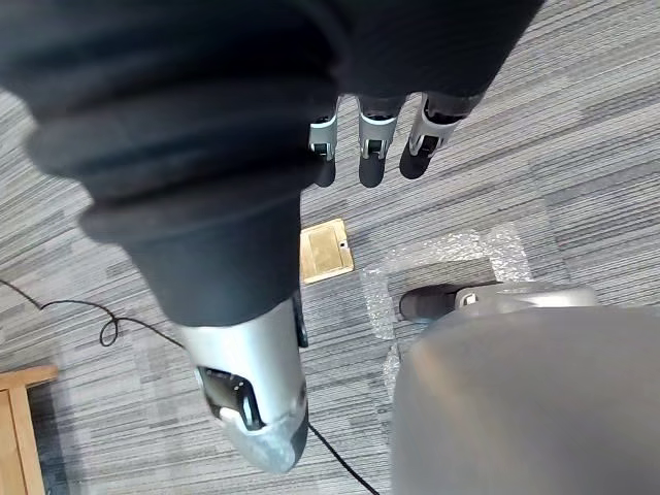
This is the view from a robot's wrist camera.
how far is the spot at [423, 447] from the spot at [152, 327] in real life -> 31.3 inches.
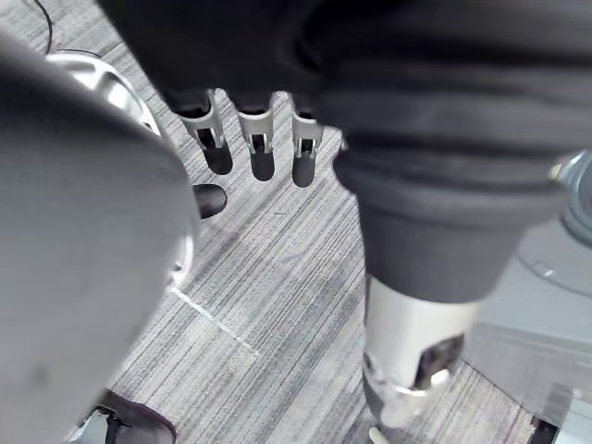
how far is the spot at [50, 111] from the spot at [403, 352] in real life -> 6.3 inches.
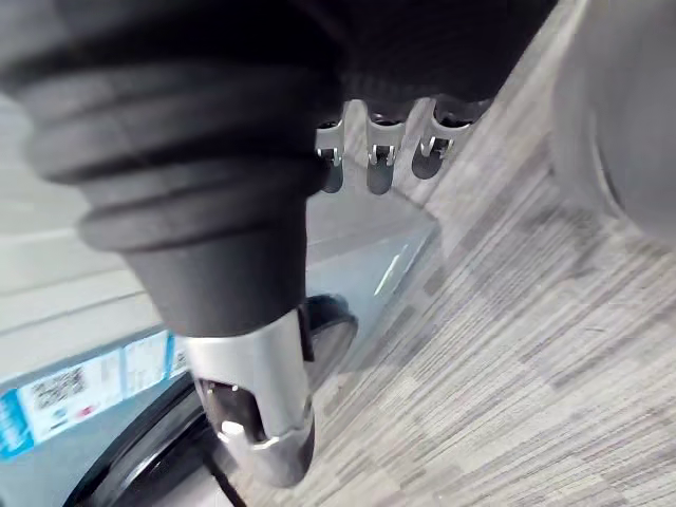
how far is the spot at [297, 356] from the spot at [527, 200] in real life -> 22.9 inches.
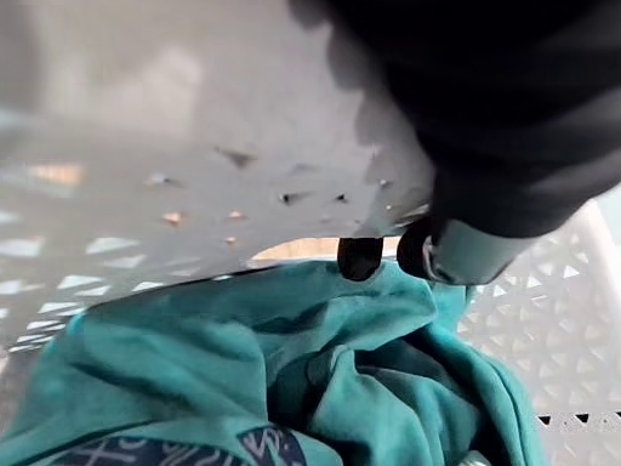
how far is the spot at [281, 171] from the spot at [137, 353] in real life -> 3.2 inches.
